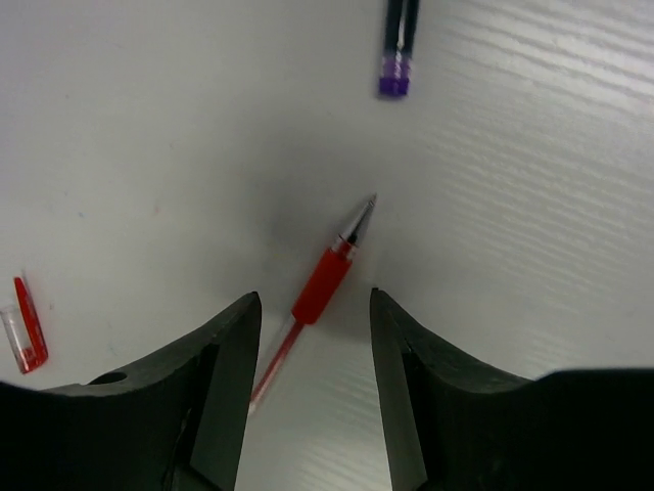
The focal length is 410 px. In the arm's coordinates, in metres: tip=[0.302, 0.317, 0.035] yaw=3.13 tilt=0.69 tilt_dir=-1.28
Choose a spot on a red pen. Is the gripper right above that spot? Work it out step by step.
Red pen: at (334, 263)
Going straight down, the gripper lands at: (314, 300)
Gap right in the picture ≈ 0.008 m
Gap up in the picture ≈ 0.015 m
Picture right, in the arm's axes = (cos(yaw), sin(yaw)) = (cos(3.13), sin(3.13)) = (-1.000, 0.012)
Picture up, in the arm's axes = (-sin(yaw), cos(yaw)) = (-0.012, -1.000)
Move = gap right · picture right + gap up · picture up = 0.008 · (-1.000, 0.012) + 0.015 · (-0.012, -1.000) = (-0.008, -0.015) m
Goal = tip + move = (0.302, 0.317) + (-0.008, -0.015) = (0.294, 0.302) m
Length of the move = √((-0.008)² + (-0.015)²) = 0.017 m
Lined up (within 0.02 m)? 0.017 < 0.02, so yes
